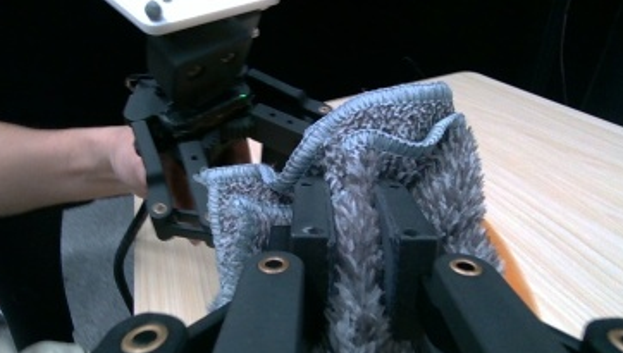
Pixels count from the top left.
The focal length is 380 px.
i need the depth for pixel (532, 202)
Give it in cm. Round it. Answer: About 37 cm.
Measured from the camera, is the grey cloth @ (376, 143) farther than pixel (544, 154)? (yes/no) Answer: No.
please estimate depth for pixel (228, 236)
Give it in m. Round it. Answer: About 0.10 m.
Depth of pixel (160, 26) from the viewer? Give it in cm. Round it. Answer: About 15 cm.
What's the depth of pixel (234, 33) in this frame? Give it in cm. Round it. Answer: About 19 cm.
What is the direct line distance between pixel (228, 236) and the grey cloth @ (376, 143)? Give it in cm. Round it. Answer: About 4 cm.
